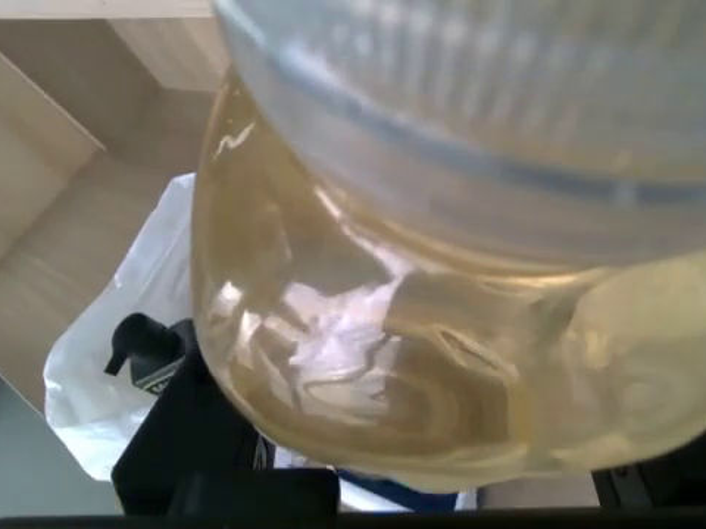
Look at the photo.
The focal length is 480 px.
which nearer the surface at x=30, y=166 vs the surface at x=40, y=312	surface at x=40, y=312
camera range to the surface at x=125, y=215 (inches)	25.5
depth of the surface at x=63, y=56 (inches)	26.3
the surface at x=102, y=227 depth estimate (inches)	25.6
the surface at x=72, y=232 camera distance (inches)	26.4
